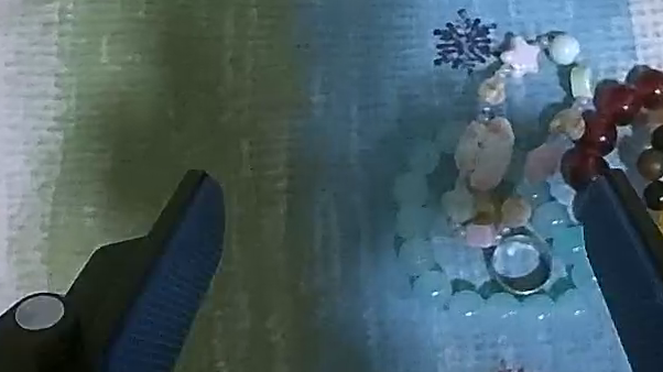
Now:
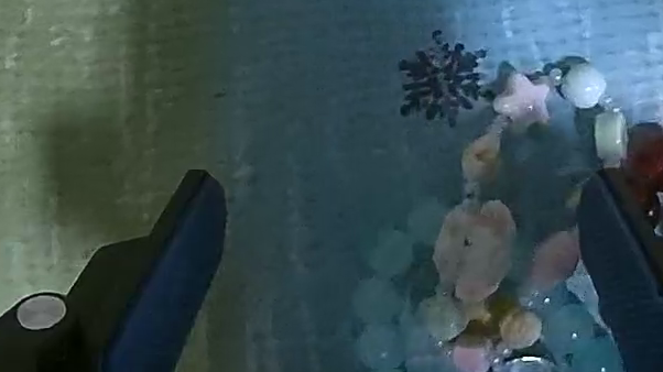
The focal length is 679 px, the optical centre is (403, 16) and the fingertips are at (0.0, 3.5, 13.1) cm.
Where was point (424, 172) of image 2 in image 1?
[449, 105]
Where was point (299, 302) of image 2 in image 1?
[353, 190]
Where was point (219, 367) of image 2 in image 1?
[292, 234]
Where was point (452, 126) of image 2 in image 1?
[470, 73]
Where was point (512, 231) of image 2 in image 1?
[511, 139]
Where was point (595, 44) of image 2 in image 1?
[574, 23]
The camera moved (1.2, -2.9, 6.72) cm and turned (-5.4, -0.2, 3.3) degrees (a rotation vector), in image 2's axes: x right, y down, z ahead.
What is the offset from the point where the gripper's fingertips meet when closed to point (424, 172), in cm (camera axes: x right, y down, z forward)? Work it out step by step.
Match in image 1: (449, 105)
Lens distortion: small
Corrected for the turn = (449, 105) rotated by (5.4, 0.2, -3.3) degrees = (454, 38)
Disparity in y = 38 - 172 = -134 px
Pixels from centre = 38 - 16 = 22 px
Depth = (focal length * move down - pixels from centre * move ahead) / disparity = (679 * (-2.9) - 22 * 6.72) / (-134) = (-1969.1 - 147.84) / (-134) = -2116.94 / (-134) = 15.8 cm
Right of the camera = (x - centre x) * depth / focal length = (424 - 403) * 15.8 / 679 = 0.5 cm
Down from the camera = (y - centre y) * depth / focal length = (172 - 16) * 15.8 / 679 = 3.6 cm
From the fingertips = (right, down, depth) - fingertips = (0.5, 3.6, 15.8) - (0.0, 3.5, 13.1) = (0.5, 0.1, 2.7) cm
Is that point where the fingertips would close? no
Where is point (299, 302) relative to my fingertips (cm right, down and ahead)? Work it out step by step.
Match in image 1: (353, 190)
Lens distortion: too large to triangulate
Depth by eye ≈ 14.1 cm
Right of the camera ≈ -2.3 cm
Down from the camera ≈ 6.4 cm
From the fingertips = (right, down, depth) - fingertips = (-2.3, 6.4, 14.1) - (0.0, 3.5, 13.1) = (-2.3, 2.9, 1.0) cm
Is that point where the fingertips would close? no
